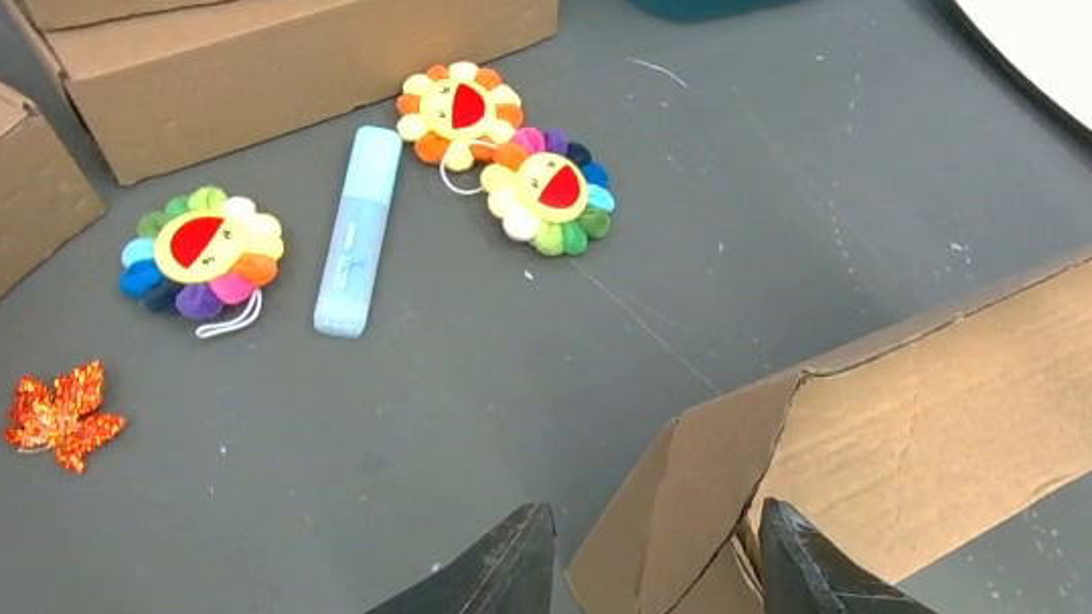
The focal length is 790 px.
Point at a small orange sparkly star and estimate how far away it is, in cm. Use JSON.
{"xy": [55, 418], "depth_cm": 32.8}
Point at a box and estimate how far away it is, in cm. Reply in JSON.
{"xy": [932, 428], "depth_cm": 21.4}
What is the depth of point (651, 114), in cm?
48.4
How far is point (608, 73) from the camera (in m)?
0.488
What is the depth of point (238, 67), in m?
0.372
